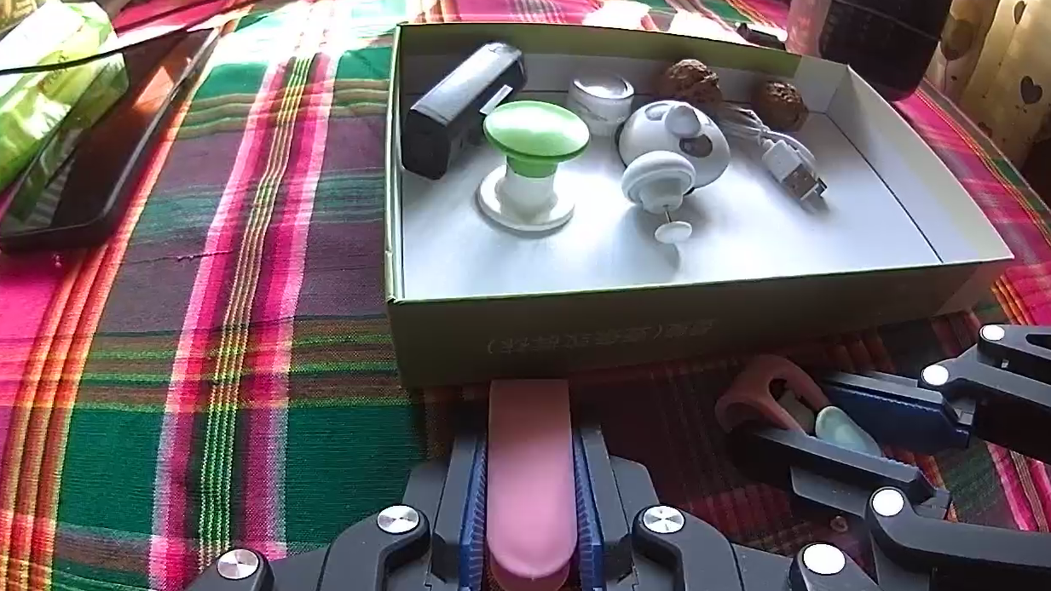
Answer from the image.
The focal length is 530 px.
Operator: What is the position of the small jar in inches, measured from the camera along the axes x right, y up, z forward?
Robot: (1.2, 2.9, 7.8)
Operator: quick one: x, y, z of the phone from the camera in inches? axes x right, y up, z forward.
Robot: (-7.5, 1.9, 6.5)
